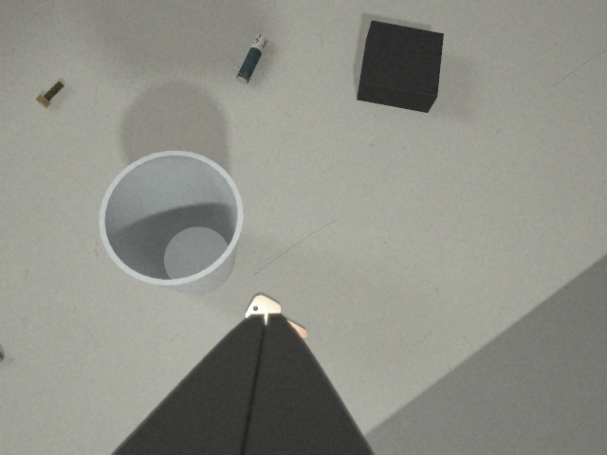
How far is the key located at (x=270, y=307) to the cup located at (x=174, y=222) in mm? ~93mm
What distance separates the cup located at (x=174, y=222) from the camera in mm? ~361mm
Report the depth value at the box located at (x=400, y=66). Give it in mm. ~407mm
The battery located at (x=251, y=59) is how far from the camera in mm? ~419mm
What's the camera depth reading for the key located at (x=270, y=307) in mm? ~368mm
